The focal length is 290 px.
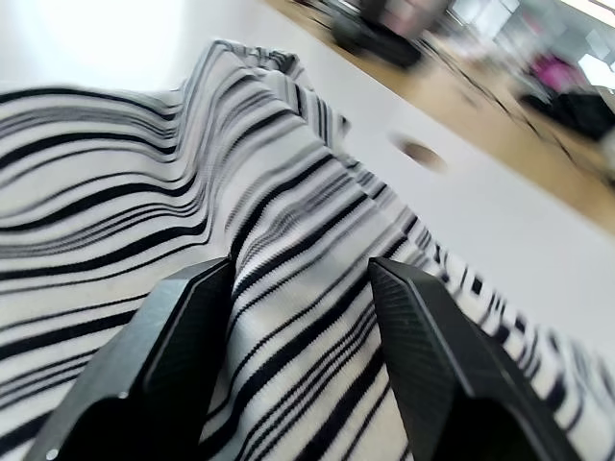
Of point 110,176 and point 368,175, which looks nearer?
point 110,176

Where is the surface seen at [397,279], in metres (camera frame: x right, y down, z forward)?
(0.024, 0.008, 0.076)

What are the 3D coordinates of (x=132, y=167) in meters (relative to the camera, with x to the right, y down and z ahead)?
(-0.071, -0.033, 0.120)

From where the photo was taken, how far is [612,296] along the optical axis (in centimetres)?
21.6

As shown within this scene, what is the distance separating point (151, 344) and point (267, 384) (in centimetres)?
3.3

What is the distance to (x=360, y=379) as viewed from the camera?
0.089 m

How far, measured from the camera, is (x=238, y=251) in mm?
99

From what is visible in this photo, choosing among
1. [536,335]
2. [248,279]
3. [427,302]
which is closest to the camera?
[427,302]

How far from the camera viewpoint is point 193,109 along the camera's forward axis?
0.136m

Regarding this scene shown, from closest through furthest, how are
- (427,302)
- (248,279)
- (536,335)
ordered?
(427,302), (248,279), (536,335)

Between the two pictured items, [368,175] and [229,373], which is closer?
[229,373]

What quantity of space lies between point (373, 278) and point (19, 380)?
9.3cm

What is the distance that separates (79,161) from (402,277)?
0.393 feet

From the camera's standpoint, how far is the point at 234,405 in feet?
0.253

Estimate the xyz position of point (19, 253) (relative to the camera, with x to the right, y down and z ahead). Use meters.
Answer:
(-0.083, 0.001, 0.084)

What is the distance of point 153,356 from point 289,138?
9.0cm

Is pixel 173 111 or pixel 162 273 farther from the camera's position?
pixel 173 111

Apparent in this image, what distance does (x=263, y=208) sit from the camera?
0.342 feet

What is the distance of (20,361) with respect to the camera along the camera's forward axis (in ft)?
0.224

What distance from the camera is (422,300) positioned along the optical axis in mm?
66

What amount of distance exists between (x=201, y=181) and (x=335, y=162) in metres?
0.056

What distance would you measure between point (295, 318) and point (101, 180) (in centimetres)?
8.9

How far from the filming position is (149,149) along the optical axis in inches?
5.16
